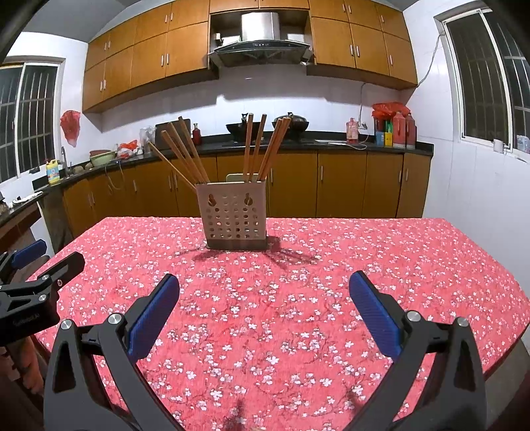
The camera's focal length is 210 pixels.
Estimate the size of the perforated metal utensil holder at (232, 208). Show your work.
Physical size ≈ 12.8 cm
Edges: (201, 216), (265, 215)
Apparent size = √((265 - 201)² + (216 - 215)²) = 64 px
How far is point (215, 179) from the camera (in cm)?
151.5
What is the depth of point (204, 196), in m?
0.372
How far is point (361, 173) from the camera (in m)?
1.475
